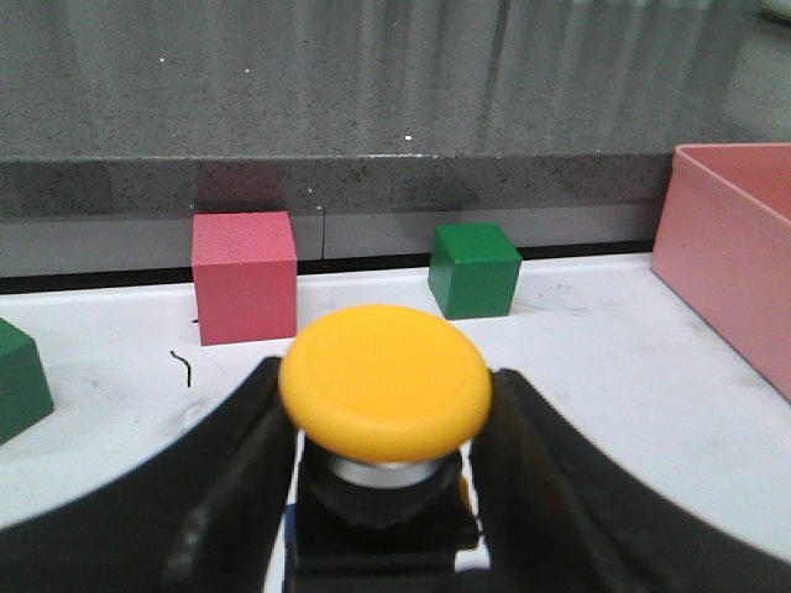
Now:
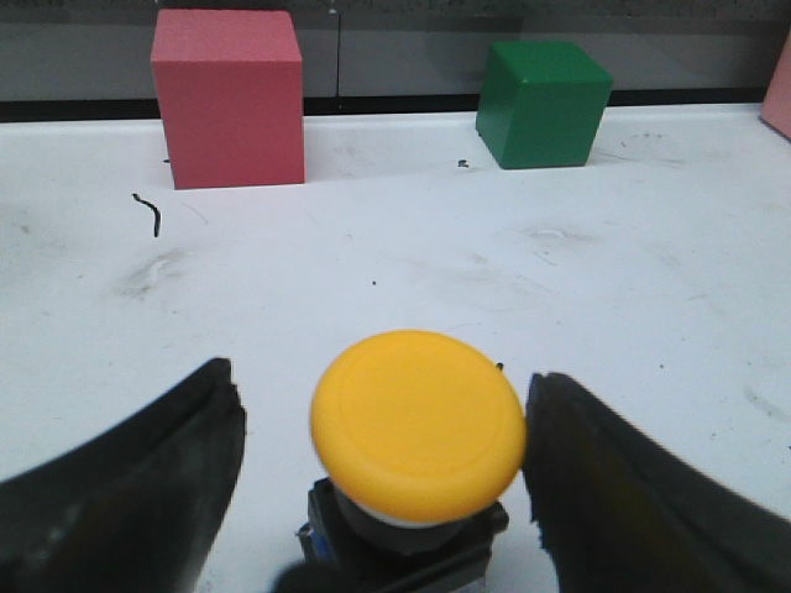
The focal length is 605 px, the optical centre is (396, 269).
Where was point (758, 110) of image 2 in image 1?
[650, 261]
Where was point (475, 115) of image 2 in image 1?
[427, 272]
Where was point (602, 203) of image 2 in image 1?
[518, 348]
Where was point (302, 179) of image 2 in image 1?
[294, 334]
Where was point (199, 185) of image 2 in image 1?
[219, 342]
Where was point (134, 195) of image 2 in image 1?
[171, 352]
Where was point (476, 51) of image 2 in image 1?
[427, 226]
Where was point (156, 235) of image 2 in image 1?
[189, 385]
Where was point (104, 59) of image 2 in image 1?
[148, 243]
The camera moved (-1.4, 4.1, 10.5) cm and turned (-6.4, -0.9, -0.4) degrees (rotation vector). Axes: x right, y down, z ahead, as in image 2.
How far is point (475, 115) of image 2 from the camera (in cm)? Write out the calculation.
In image 1: (427, 272)
Lens distortion: small
With the camera's turn undone = (427, 272) rotated by (6.4, 0.9, 0.4) degrees = (437, 204)
Disparity in y = 204 - 115 = 89 px
Pixels from centre = 204 - 269 = -65 px
Depth = (focal length * move down - pixels from centre * move ahead) / disparity = (605 * 4.1 - (-65) * 10.5) / 89 = (2480.5 - (-682.5)) / 89 = 3163 / 89 = 35.5 cm
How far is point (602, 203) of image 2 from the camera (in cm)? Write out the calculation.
In image 1: (518, 348)
Lens distortion: small
With the camera's turn undone = (518, 348) rotated by (6.4, 0.9, 0.4) degrees = (527, 281)
Disparity in y = 281 - 203 = 78 px
Pixels from centre = 281 - 269 = 12 px
Depth = (focal length * move down - pixels from centre * move ahead) / disparity = (605 * 4.1 - 12 * 10.5) / 78 = (2480.5 - 126) / 78 = 2354.5 / 78 = 30.2 cm
